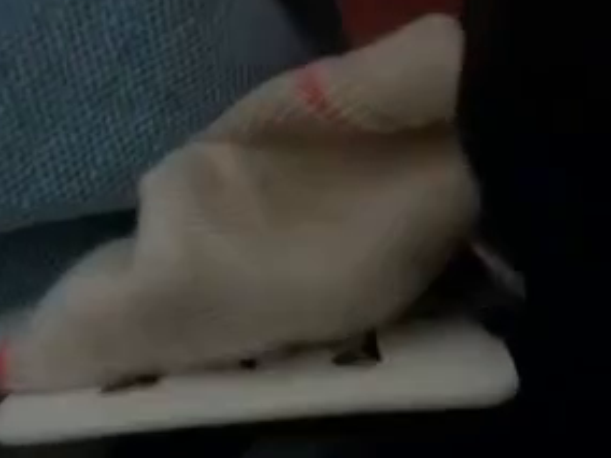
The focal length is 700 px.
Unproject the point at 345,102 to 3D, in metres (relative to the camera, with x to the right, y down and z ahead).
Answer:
(0.006, -0.017, 0.093)

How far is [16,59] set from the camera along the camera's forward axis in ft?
0.41

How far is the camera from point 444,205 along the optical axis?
0.09 metres

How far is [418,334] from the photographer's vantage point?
0.293 feet

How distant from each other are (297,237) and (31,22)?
2.43 inches

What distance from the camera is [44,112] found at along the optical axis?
4.87 inches

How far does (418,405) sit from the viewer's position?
76 millimetres

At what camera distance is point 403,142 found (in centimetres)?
9.3

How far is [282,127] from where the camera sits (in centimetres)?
9.6

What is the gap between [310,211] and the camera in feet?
0.31

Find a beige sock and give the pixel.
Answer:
[274,233]

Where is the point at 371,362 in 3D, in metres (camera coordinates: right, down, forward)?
(0.008, 0.016, 0.084)
